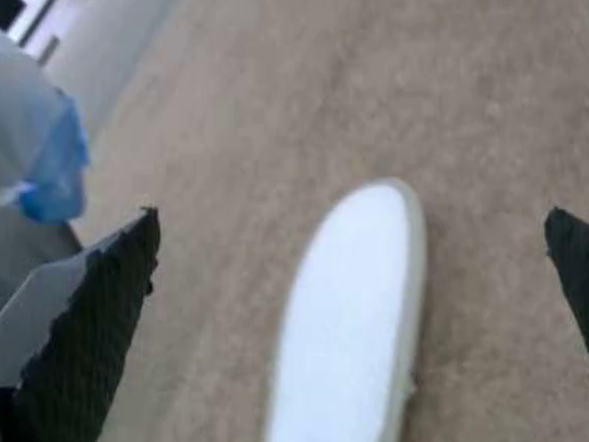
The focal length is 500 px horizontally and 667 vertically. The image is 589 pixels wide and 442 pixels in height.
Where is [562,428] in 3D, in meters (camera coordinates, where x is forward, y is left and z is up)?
(0.190, -0.108, -0.063)

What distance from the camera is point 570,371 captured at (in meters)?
0.20

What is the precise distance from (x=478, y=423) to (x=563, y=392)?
0.04 m

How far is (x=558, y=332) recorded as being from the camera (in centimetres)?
20.8

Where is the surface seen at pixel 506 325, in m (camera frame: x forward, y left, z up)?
(0.226, -0.101, -0.037)

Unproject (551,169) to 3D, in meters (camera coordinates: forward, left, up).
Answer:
(0.246, -0.133, 0.020)

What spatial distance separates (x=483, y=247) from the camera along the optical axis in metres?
0.25

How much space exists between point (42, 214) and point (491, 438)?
0.40 meters

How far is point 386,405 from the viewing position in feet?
0.76

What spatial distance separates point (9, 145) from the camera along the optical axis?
40.7 cm

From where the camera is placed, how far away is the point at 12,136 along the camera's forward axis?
409mm

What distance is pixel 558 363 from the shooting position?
202mm

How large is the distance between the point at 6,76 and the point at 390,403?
366 mm

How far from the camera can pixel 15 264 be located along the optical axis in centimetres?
43.6

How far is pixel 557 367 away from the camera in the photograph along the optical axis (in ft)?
0.66
